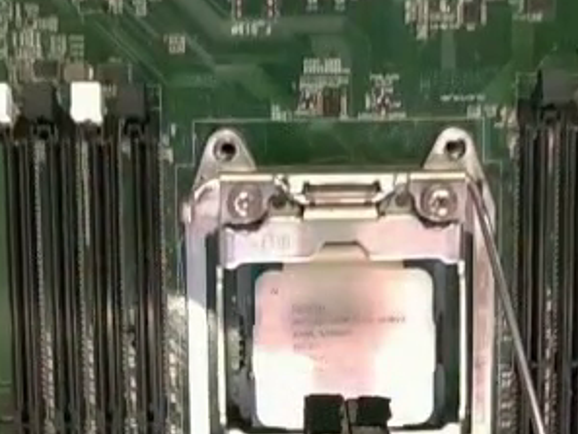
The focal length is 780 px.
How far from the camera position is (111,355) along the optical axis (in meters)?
0.196

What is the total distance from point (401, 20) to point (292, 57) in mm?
28

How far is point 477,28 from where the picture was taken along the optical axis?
7.21 inches

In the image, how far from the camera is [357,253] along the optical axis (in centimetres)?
18.5

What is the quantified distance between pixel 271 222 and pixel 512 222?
0.059 metres

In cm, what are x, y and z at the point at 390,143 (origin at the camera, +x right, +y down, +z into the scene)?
(2.5, -1.8, 18.8)

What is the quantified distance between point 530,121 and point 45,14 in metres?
0.119

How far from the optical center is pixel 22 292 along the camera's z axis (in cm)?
19.3

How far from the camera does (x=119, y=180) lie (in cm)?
18.7

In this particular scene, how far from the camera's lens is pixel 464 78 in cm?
18.5

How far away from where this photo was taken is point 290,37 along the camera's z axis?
0.602 feet

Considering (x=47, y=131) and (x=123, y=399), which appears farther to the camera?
(x=123, y=399)

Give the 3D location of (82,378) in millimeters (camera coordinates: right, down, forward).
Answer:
(-51, 39, 197)

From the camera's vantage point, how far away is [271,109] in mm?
186

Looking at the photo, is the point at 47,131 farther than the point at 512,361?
No

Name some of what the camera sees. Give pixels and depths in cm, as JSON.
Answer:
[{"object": "cpu", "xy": [347, 337], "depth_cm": 18.8}]

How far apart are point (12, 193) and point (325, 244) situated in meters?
0.076
